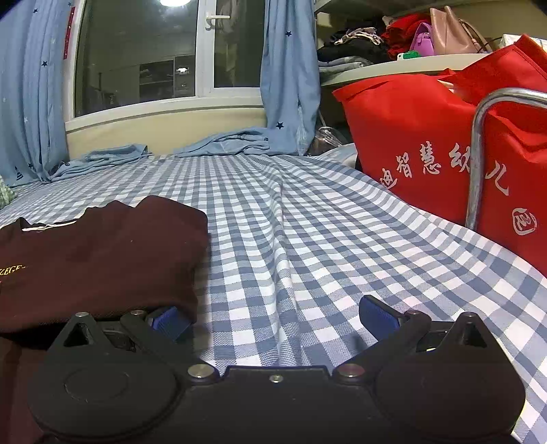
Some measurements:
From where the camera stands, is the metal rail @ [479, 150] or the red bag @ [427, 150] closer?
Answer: the metal rail
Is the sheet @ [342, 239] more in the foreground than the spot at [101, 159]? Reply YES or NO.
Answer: YES
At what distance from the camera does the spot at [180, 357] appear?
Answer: approx. 61 millimeters
